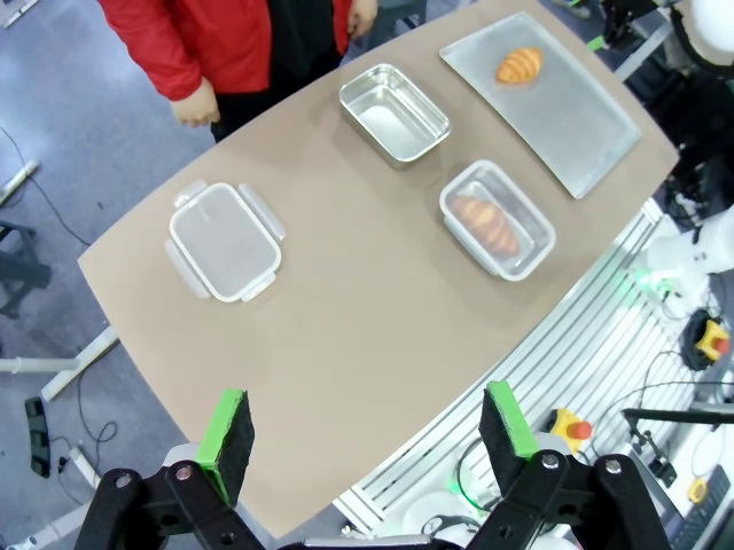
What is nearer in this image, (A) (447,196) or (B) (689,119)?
(A) (447,196)

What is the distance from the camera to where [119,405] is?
4.488ft

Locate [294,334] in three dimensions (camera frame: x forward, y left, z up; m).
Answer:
(0.635, 0.113, -0.082)

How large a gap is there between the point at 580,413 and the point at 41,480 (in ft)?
6.657

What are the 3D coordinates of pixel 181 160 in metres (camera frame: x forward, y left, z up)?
(1.553, 0.764, 0.497)

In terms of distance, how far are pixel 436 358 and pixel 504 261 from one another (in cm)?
20.1

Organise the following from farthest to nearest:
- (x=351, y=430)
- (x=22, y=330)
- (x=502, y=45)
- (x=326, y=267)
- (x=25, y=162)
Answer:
(x=25, y=162) → (x=22, y=330) → (x=502, y=45) → (x=326, y=267) → (x=351, y=430)

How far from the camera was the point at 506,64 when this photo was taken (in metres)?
0.736

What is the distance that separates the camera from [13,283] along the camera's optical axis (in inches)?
54.11

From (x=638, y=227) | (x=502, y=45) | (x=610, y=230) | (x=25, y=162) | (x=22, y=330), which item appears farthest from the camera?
(x=25, y=162)

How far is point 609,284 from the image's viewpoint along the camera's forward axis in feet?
2.811

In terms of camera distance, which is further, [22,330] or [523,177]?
[22,330]

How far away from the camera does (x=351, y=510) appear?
720 mm

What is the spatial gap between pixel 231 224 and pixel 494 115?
21.06 inches

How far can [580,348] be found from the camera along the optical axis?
32.44 inches

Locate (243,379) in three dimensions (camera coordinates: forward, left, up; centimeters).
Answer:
(61.7, 19.2, -15.4)

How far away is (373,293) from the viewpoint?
0.658 metres

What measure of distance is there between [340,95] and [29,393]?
1755mm

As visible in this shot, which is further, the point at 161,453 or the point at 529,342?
the point at 161,453

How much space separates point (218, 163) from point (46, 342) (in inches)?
53.72

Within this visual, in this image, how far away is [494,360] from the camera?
0.656 meters

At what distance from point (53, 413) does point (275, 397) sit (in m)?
1.418

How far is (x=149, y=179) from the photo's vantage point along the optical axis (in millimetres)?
1525
